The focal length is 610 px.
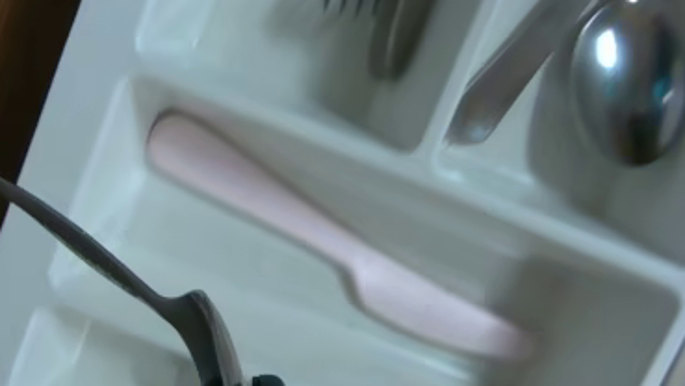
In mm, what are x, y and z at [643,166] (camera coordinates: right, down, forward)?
(108, -10, 238)

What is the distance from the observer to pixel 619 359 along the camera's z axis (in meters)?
0.229

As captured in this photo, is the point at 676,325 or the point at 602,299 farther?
the point at 602,299

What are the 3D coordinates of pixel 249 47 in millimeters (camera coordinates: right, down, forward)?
(-36, -56, 230)

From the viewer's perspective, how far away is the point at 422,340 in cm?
25.4

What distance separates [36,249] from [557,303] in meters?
0.199

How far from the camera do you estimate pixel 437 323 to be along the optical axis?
0.828 feet

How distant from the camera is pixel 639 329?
0.741 ft

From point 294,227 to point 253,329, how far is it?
0.151 feet

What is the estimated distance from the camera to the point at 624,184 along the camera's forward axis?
0.809 ft

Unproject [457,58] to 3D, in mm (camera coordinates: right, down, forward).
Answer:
(35, -43, 199)

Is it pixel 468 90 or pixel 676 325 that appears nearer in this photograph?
pixel 676 325

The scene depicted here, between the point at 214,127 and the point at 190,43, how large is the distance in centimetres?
3.3

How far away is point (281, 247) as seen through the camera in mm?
243

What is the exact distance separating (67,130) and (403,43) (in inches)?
4.90

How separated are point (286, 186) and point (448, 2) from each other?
8.9 centimetres

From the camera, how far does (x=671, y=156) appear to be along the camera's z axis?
0.237 m

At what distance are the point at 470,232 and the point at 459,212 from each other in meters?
0.014

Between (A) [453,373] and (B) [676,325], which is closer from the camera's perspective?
(B) [676,325]

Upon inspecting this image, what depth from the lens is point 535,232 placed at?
213 millimetres

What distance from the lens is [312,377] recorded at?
0.226m
